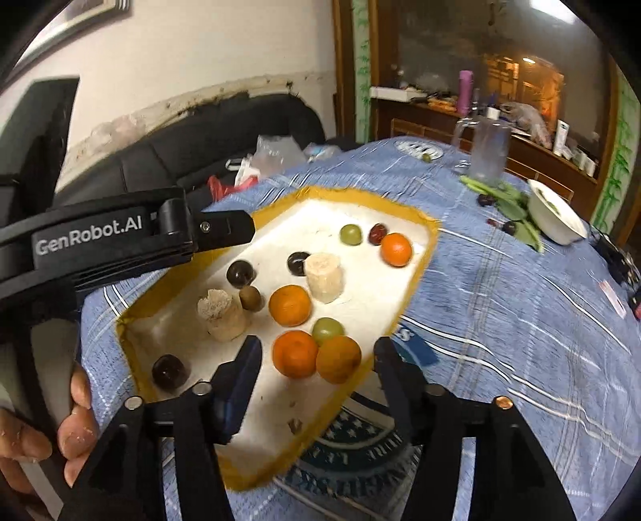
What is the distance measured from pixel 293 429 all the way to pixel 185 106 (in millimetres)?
1295

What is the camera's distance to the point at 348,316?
8.38 inches

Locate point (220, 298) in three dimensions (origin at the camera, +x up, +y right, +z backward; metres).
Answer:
(-0.017, -0.072, -0.174)

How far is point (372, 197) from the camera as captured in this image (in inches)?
11.05

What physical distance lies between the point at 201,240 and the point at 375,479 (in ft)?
0.565

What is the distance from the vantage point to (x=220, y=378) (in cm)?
7.8

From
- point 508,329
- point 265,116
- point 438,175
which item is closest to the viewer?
point 508,329

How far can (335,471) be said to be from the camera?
0.124 metres

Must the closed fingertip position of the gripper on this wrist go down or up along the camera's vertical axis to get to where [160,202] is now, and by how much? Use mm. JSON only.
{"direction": "up", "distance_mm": 59}

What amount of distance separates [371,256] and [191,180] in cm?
87.5

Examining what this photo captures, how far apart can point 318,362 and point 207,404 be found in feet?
0.337

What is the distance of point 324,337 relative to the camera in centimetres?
18.0

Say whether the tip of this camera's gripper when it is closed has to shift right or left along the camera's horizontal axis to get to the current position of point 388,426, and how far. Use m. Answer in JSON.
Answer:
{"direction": "right", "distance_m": 0.048}

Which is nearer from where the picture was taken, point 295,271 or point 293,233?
point 295,271

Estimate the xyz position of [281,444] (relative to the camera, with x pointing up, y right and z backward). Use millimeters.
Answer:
(-113, -24, -137)

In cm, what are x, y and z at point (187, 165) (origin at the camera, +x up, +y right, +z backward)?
(44.3, -51.5, -81.4)

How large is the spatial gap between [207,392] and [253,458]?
4.09 inches

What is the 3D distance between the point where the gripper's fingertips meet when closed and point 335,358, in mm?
31

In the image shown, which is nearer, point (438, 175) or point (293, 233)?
point (293, 233)

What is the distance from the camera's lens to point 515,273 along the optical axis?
0.706 feet

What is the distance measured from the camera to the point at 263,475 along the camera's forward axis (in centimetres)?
9.2

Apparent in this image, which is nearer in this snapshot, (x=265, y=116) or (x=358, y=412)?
(x=358, y=412)

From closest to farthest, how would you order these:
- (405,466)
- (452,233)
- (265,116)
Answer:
(405,466) < (452,233) < (265,116)

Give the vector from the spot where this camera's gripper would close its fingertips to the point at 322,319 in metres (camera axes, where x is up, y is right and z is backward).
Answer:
(0.003, 0.004, -0.062)

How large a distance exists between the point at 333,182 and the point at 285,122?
93.2 centimetres

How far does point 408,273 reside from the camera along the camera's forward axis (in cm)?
24.4

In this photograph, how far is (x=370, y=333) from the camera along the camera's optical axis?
19.9 centimetres
